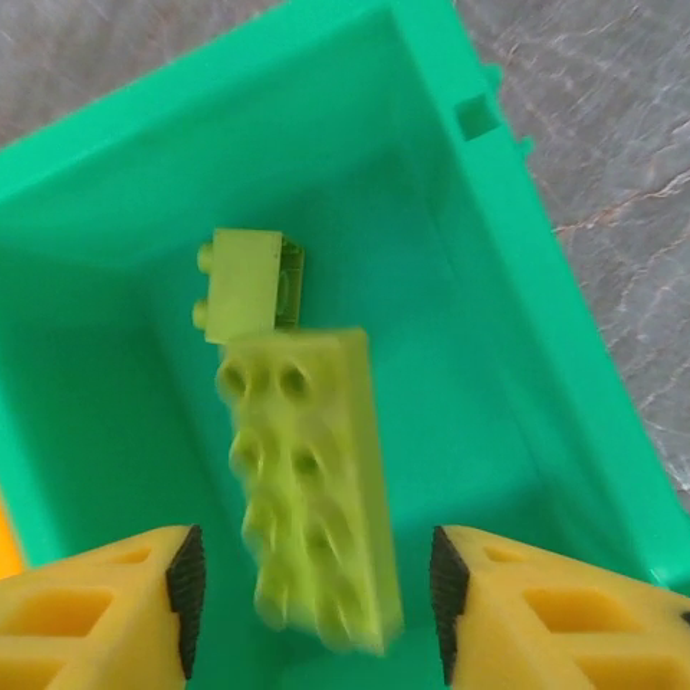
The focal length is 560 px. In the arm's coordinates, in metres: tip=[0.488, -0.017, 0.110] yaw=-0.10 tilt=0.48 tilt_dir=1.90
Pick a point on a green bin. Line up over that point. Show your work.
Green bin: pixel (138, 137)
Going straight down, the gripper lands at: (375, 447)
Gap right in the picture ~ -0.041 m
Gap up in the picture ~ 0.076 m
Picture right, in the arm's axes = (cos(yaw), sin(yaw)) = (cos(-0.10), sin(-0.10)) = (0.995, -0.100)
Picture up, in the arm's axes = (-sin(yaw), cos(yaw)) = (0.100, 0.995)
Move = gap right * picture right + gap up * picture up = -0.041 * (0.995, -0.100) + 0.076 * (0.100, 0.995) = (-0.033, 0.080) m
New position = tip + move = (0.488, -0.017) + (-0.033, 0.080) = (0.455, 0.063) m
Distance to move = sqrt((-0.033)**2 + 0.080**2) = 0.087 m
Lined up before moving (within 0.02 m)? 0.087 >= 0.02, so no
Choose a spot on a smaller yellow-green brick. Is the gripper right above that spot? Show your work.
Smaller yellow-green brick: pixel (245, 288)
Going straight down, the gripper lands at: (375, 447)
Gap right in the picture ~ -0.031 m
Gap up in the picture ~ 0.048 m
Picture right, in the arm's axes = (cos(yaw), sin(yaw)) = (cos(-0.10), sin(-0.10)) = (0.995, -0.100)
Picture up, in the arm's axes = (-sin(yaw), cos(yaw)) = (0.100, 0.995)
Move = gap right * picture right + gap up * picture up = -0.031 * (0.995, -0.100) + 0.048 * (0.100, 0.995) = (-0.026, 0.051) m
New position = tip + move = (0.488, -0.017) + (-0.026, 0.051) = (0.462, 0.034) m
Distance to move = sqrt((-0.026)**2 + 0.051**2) = 0.057 m
Lined up (within 0.02 m)? 0.057 >= 0.02, so no
